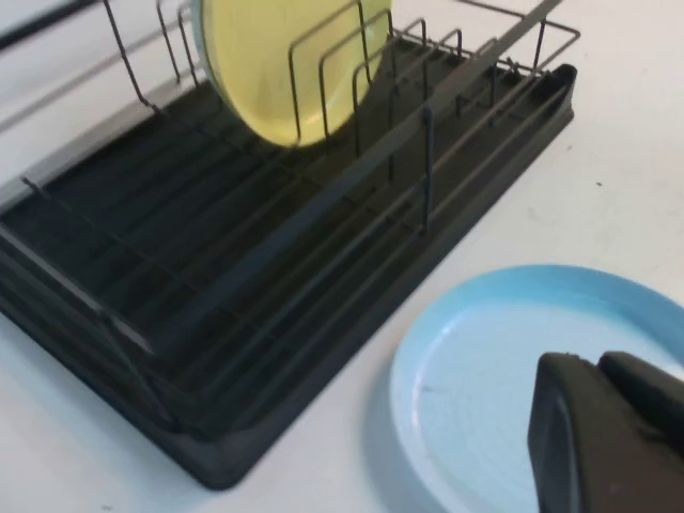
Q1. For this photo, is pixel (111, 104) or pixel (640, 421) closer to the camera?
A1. Pixel (640, 421)

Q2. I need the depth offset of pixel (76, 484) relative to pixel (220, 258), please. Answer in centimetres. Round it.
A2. Approximately -7 cm

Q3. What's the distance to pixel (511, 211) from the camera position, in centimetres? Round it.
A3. Approximately 47 cm

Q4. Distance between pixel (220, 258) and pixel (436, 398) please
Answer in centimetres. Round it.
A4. Approximately 18 cm

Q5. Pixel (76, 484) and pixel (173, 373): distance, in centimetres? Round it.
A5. Approximately 8 cm

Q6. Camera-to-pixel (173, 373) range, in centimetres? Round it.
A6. Approximately 39 cm

